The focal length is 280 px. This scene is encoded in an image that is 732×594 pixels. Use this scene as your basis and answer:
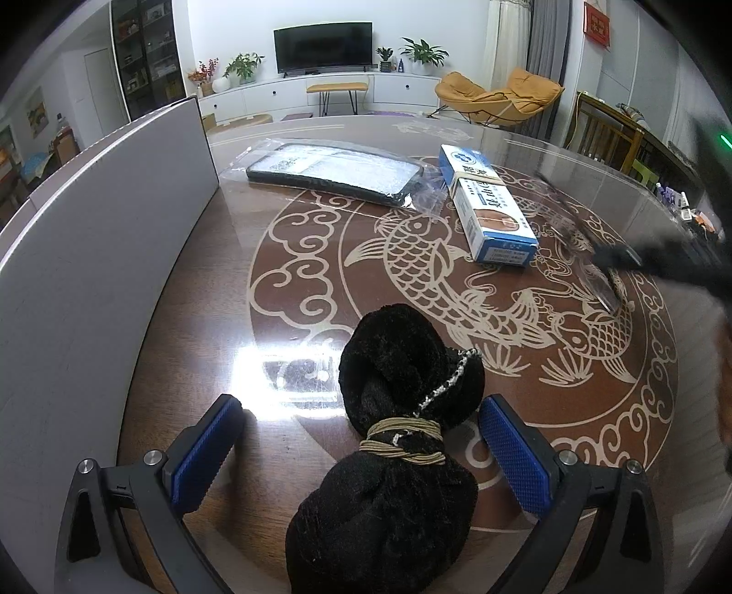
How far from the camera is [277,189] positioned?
0.719ft

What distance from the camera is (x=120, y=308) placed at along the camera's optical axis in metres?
0.109

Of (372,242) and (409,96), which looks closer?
(372,242)

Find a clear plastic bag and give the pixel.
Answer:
(334, 172)

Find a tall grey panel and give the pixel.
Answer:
(92, 256)

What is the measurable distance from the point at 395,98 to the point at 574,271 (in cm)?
263.8

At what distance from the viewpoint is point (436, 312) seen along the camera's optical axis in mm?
142

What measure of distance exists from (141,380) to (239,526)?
0.093m

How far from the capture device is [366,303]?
14.6cm

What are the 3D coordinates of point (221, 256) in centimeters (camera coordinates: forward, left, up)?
(17.0, 9.2, 4.0)

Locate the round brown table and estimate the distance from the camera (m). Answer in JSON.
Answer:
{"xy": [229, 329], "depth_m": 0.137}

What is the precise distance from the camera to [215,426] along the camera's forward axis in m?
0.083

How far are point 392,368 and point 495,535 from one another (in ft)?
0.278

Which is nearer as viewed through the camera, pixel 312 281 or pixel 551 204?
pixel 312 281

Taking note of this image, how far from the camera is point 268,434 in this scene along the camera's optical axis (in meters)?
0.106

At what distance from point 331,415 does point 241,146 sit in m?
0.358

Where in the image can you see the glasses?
[587,254]

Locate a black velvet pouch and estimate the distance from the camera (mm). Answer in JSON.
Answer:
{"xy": [394, 425], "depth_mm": 84}

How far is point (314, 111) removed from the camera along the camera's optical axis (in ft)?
6.769

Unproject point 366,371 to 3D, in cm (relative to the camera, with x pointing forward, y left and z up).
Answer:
(9.7, -0.3, -1.9)

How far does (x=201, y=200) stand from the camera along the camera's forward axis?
0.200 m

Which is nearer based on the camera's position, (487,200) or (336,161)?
(487,200)
